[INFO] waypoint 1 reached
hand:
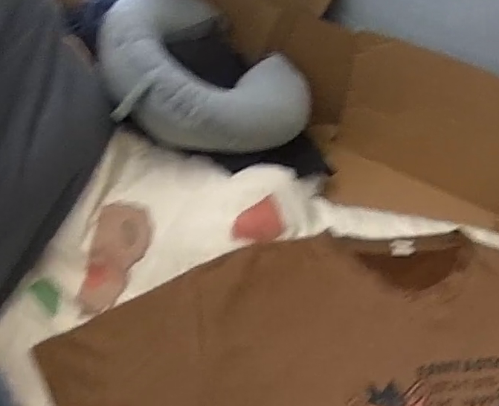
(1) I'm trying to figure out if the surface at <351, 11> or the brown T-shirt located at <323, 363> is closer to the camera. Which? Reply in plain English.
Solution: Weighing the surface at <351, 11> against the brown T-shirt located at <323, 363> for camera distance, the nearer is the brown T-shirt located at <323, 363>.
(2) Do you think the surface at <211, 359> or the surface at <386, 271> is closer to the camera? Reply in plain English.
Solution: Of the two, the surface at <211, 359> and the surface at <386, 271>, the one nearest the camera is the surface at <211, 359>.
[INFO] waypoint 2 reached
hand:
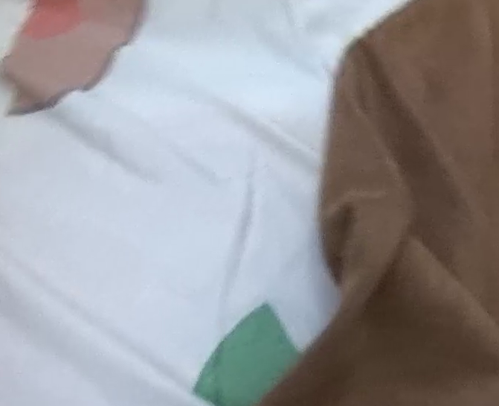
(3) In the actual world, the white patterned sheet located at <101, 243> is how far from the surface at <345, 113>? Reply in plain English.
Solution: The surface at <345, 113> lies at a distance from the white patterned sheet located at <101, 243> of about 10.2 centimetres.
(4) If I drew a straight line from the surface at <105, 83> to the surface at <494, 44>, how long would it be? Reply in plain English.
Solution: From the surface at <105, 83> to the surface at <494, 44> it is 17.5 centimetres.
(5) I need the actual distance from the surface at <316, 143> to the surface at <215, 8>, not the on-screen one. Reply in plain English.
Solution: A string stretched from the surface at <316, 143> to the surface at <215, 8> would measure 6.9 centimetres.
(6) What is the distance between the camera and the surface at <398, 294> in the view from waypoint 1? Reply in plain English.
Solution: The depth of the surface at <398, 294> in the view from waypoint 1 is 61.9 centimetres.
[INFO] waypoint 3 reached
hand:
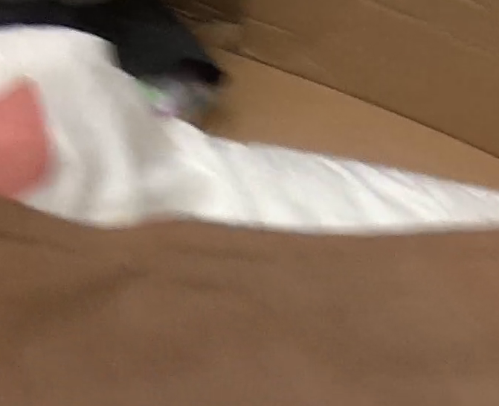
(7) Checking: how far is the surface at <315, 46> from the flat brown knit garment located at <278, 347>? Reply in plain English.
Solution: The 3D distance between the surface at <315, 46> and the flat brown knit garment located at <278, 347> comes to 29.5 centimetres.
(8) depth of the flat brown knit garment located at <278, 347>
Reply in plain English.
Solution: Measured from the camera, the flat brown knit garment located at <278, 347> is 19.1 centimetres away.
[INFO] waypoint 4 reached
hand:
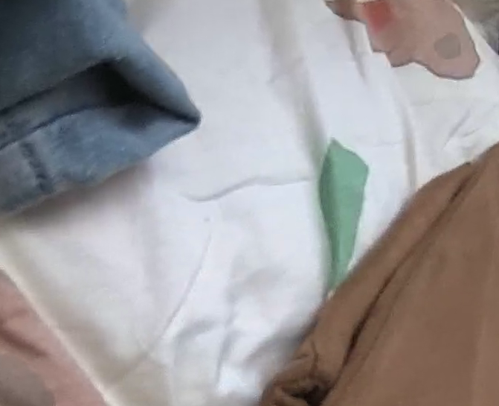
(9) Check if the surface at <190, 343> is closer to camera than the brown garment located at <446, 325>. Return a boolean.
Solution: True
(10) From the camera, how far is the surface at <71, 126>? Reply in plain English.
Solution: Judging by eye, the surface at <71, 126> is 13.3 centimetres from the camera.
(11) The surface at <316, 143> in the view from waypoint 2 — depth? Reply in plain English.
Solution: The distance between the lens and the surface at <316, 143> in the view from waypoint 2 is 20.8 centimetres.
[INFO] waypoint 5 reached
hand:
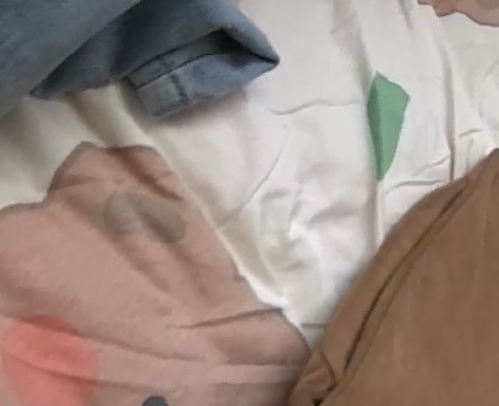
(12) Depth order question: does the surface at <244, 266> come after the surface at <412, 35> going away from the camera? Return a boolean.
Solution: False
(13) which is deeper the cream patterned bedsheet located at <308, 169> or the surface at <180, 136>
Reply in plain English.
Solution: Of the cream patterned bedsheet located at <308, 169> and the surface at <180, 136>, the more distant from the viewpoint is the cream patterned bedsheet located at <308, 169>.
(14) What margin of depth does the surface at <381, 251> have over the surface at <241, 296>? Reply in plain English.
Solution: Relative to the camera, the surface at <381, 251> is deeper than the surface at <241, 296> by 3.8 centimetres.
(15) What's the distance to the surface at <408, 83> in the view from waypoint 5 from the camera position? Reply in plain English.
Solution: The estimated depth of the surface at <408, 83> in the view from waypoint 5 from the camera is 35.0 centimetres.
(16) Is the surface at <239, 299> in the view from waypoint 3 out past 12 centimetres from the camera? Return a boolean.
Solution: True
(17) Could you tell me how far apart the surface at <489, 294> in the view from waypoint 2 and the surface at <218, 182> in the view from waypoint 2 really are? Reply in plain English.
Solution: The Euclidean distance from the surface at <489, 294> in the view from waypoint 2 to the surface at <218, 182> in the view from waypoint 2 measures 11.6 centimetres.
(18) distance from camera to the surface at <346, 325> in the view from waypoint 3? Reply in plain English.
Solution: The camera sees the surface at <346, 325> in the view from waypoint 3 at a depth of 20.5 centimetres.
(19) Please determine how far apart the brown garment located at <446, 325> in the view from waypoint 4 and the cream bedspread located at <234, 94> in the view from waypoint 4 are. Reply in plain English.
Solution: The cream bedspread located at <234, 94> in the view from waypoint 4 lies at a distance from the brown garment located at <446, 325> in the view from waypoint 4 of about 14.9 centimetres.
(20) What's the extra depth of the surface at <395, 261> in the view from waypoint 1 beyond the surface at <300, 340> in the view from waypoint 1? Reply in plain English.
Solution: The camera's distance to the surface at <395, 261> in the view from waypoint 1 is greater than its distance to the surface at <300, 340> in the view from waypoint 1 by 8.6 centimetres.
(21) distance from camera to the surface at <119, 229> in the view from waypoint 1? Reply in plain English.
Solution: The z-distance from the camera to the surface at <119, 229> in the view from waypoint 1 is 61.5 centimetres.
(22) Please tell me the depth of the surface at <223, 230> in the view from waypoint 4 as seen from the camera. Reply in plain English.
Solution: The surface at <223, 230> in the view from waypoint 4 is at a depth of 18.5 centimetres.
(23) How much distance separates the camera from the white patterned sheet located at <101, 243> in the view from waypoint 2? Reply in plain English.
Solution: The camera sees the white patterned sheet located at <101, 243> in the view from waypoint 2 at a depth of 19.0 centimetres.
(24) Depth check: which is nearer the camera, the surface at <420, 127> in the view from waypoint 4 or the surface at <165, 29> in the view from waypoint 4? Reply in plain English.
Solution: Weighing the surface at <420, 127> in the view from waypoint 4 against the surface at <165, 29> in the view from waypoint 4 for camera distance, the nearer is the surface at <165, 29> in the view from waypoint 4.
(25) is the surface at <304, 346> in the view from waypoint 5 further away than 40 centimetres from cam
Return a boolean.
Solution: False
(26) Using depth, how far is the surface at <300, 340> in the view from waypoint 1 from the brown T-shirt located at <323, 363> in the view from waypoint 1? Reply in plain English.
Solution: Measured in 3D, the distance from the surface at <300, 340> in the view from waypoint 1 to the brown T-shirt located at <323, 363> in the view from waypoint 1 is 3.4 centimetres.
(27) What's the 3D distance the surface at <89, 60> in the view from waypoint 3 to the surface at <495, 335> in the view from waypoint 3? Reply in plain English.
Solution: Measured point to point, the surface at <89, 60> in the view from waypoint 3 and the surface at <495, 335> in the view from waypoint 3 are 22.2 centimetres apart.
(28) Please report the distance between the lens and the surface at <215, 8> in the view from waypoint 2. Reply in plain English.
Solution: In camera coordinates, the surface at <215, 8> in the view from waypoint 2 has a depth of 21.4 centimetres.
